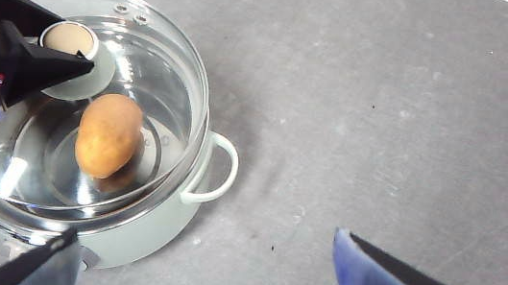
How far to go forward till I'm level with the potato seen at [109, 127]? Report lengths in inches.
12 in
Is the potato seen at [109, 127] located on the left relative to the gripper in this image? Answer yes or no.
Yes
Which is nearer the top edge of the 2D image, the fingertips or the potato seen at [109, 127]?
The potato seen at [109, 127]
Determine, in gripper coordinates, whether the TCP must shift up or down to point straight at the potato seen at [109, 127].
Down
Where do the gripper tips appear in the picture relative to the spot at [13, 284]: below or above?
Above
